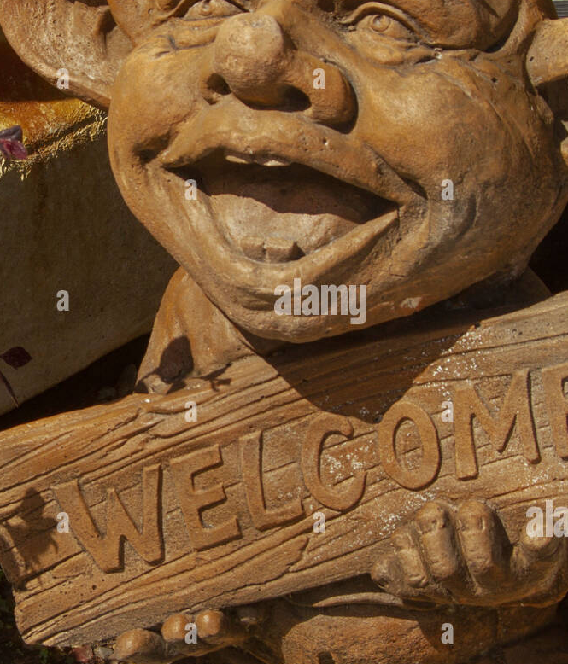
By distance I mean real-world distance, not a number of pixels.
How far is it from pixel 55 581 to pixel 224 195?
799 mm

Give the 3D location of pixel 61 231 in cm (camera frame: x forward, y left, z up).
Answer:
(333, 54, 24)

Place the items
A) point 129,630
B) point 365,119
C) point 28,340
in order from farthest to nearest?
point 28,340 > point 129,630 > point 365,119

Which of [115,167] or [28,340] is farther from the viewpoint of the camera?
[28,340]

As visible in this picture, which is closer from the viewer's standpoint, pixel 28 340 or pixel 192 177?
pixel 192 177

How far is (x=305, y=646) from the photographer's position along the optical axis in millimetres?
2455

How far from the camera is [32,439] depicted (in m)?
2.45

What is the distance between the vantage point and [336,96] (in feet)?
6.63

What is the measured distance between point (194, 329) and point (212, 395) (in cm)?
17

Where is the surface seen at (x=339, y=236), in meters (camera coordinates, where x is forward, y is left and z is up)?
(2.11, -0.09, 0.15)

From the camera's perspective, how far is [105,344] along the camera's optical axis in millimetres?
3568

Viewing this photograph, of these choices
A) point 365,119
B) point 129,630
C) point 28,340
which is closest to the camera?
point 365,119

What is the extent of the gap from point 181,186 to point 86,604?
80cm

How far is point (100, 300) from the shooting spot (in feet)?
11.5

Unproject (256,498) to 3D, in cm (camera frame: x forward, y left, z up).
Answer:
(237, 5, -29)

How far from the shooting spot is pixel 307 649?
2.46 metres

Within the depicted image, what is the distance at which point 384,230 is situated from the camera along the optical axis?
82.6 inches

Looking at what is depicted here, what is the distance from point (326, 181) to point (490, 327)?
1.22 ft

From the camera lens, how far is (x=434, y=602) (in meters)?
2.28

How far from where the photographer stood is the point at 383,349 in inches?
90.3

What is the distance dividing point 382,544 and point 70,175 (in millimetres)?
1404

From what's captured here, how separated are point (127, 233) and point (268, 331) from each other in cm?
143
